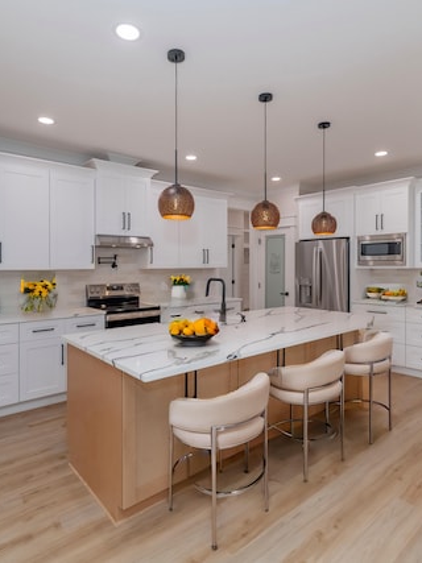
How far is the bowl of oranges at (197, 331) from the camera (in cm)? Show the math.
Edge pixels: (169, 333), (219, 330)
Physical span ≈ 31.1 cm
Span in pixels = √((219 − 169)² + (333 − 330)²) = 50 px
Focal length ≈ 380 px
Depth = focal length × physical span ÷ span in pixels = 380 × 31.1 ÷ 50 = 236.4 cm
